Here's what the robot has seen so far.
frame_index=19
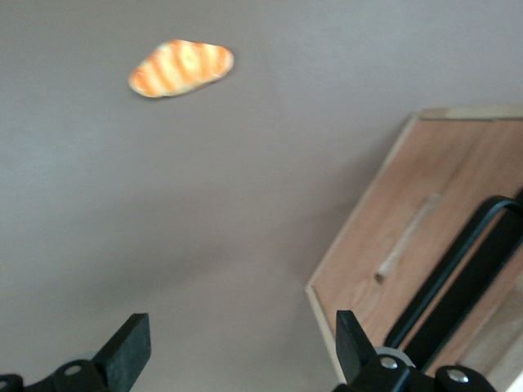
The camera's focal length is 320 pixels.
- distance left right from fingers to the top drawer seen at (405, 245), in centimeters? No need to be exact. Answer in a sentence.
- Lining my fingers up with the top drawer seen at (405, 245) takes a sideways move of 17 centimeters to the right.
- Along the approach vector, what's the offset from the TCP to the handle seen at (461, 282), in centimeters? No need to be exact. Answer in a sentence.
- Ignoring sideways offset, the handle seen at (461, 282) is ahead of the fingertips along the gripper's axis by 10 centimeters.
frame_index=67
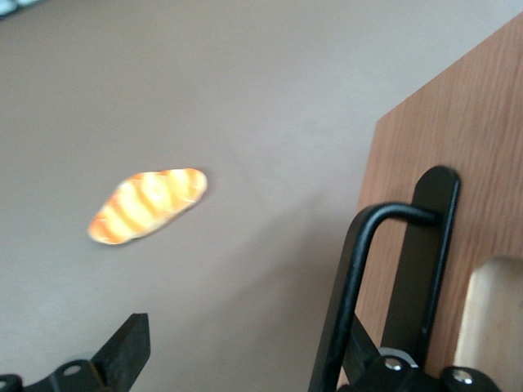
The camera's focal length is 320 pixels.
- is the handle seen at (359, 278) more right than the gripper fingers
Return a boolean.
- true
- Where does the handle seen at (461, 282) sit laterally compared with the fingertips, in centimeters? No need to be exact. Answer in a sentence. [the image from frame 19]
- For the fingers to line up with the handle seen at (461, 282), the hand should shift 18 centimeters to the right.
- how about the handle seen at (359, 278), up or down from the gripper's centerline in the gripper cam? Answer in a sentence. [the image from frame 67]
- Seen from the hand camera, aiming at the handle seen at (359, 278) calls for a shift up.
